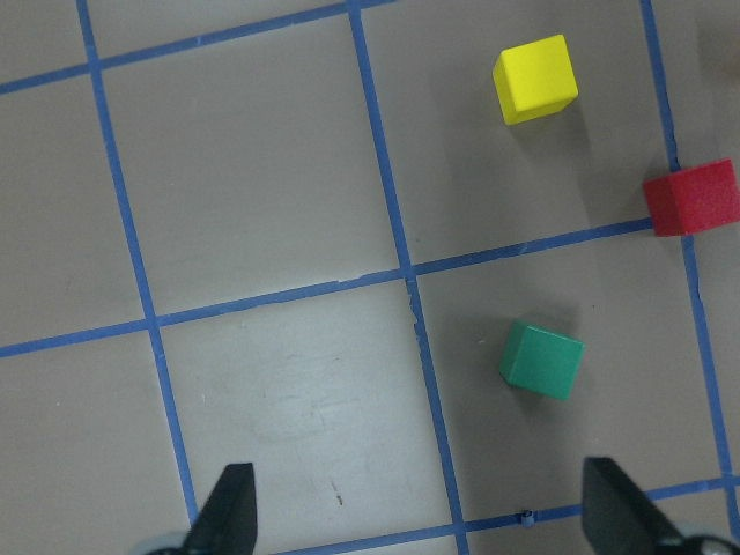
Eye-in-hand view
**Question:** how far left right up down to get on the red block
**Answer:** Right by 23.4 centimeters, then up by 9.0 centimeters

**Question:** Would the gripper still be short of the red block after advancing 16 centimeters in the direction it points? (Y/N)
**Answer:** Y

